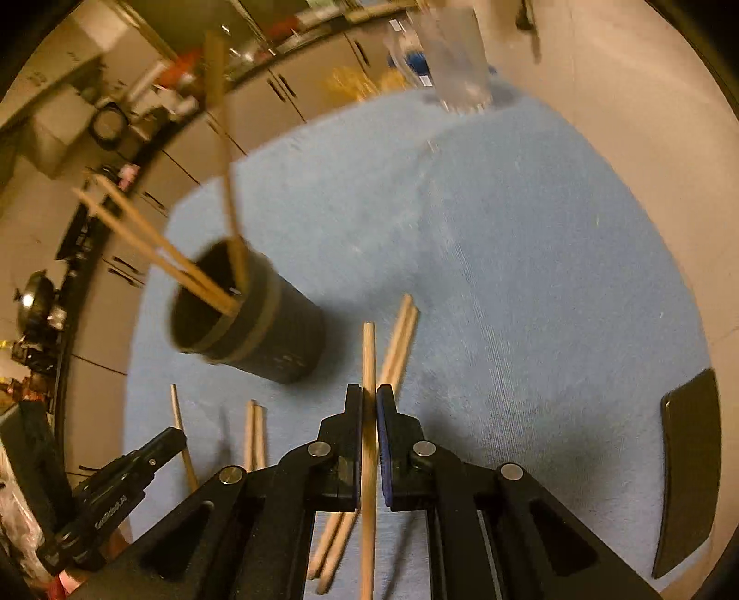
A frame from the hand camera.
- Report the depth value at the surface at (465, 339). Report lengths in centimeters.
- 19.0cm
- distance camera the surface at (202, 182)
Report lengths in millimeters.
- 1306mm
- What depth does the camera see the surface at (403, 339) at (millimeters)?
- 206mm
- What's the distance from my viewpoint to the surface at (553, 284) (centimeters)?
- 17.9cm
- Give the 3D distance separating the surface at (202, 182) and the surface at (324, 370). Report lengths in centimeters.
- 163.7cm
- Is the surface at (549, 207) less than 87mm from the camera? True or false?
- false
